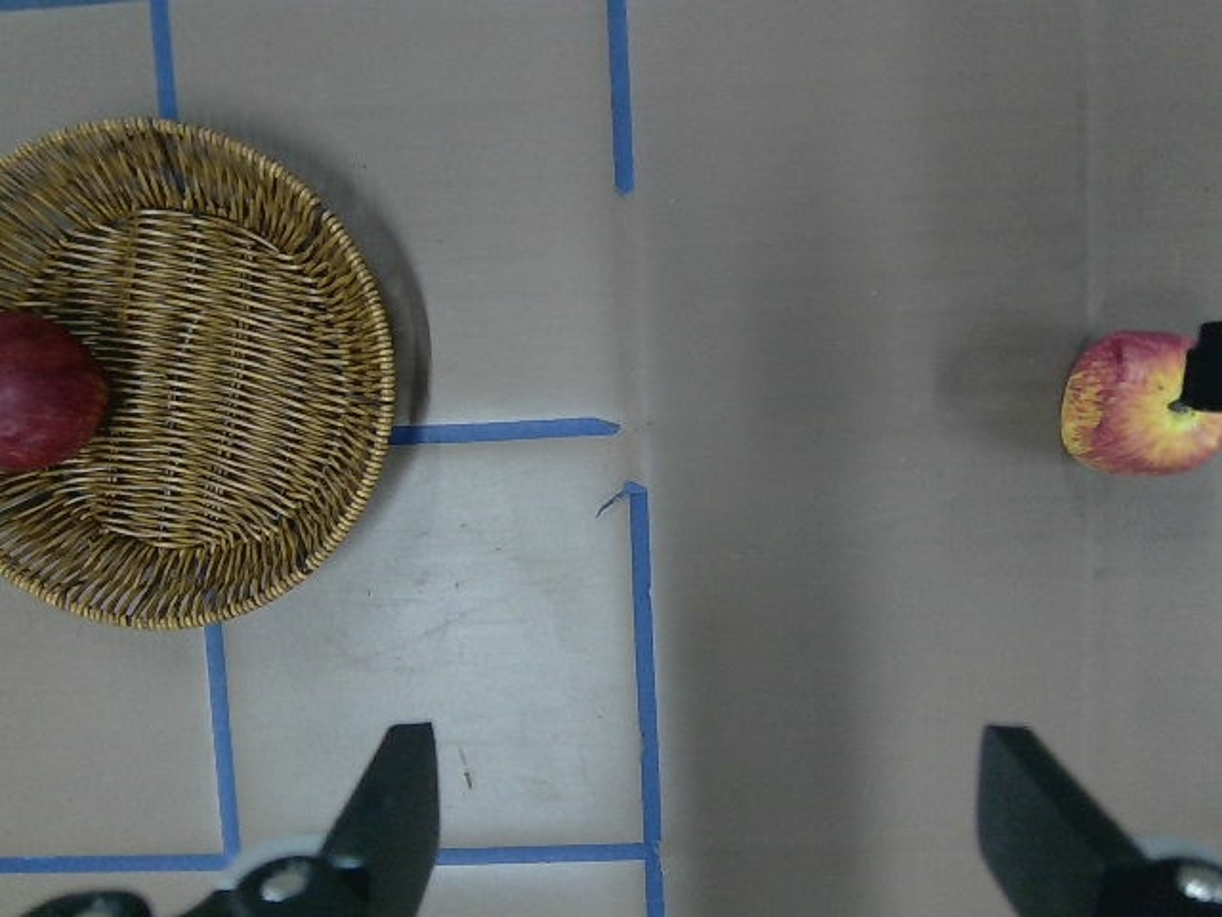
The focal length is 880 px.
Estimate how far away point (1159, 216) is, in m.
0.45
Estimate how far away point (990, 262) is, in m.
0.46
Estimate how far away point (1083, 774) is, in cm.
47.8
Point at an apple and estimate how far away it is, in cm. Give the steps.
Pixel: (52, 383)
Edge pixels: (54, 323), (54, 463)
Size in pixels = 463 - 323 = 140 px
True size: about 6.7 cm
Depth = focal length * true size / size in pixels = 880 * 6.7 / 140 = 42.1 cm
